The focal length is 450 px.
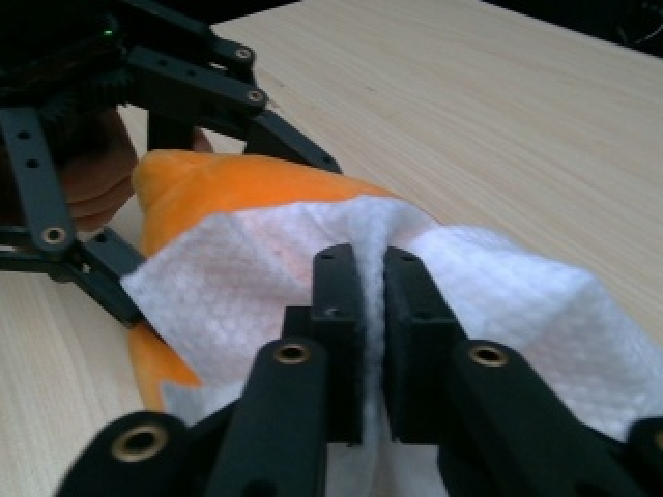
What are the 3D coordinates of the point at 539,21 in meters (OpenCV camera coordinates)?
(0.229, -0.250, 0.501)

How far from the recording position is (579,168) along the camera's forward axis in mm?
312

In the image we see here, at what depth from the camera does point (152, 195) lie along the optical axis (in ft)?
0.443

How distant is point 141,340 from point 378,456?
0.067m

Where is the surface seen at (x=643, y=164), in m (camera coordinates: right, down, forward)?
(0.216, -0.058, 0.316)

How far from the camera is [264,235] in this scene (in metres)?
0.106

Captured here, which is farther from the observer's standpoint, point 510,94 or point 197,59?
point 510,94

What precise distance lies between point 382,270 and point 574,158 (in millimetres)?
284

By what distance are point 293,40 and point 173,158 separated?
15.04 inches

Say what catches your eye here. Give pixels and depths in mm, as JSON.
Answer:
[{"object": "white textured wipe", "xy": [233, 280], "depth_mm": 103}]

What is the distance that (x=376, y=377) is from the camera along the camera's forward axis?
0.278 ft

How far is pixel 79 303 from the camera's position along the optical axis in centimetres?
23.0

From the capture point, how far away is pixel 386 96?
38.4 centimetres

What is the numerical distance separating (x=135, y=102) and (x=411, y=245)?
11.6cm

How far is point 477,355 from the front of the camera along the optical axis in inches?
2.65

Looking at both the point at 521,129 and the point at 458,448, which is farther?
the point at 521,129

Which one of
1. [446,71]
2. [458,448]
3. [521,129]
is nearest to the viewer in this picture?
[458,448]

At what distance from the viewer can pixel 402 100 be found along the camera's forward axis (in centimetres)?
37.8
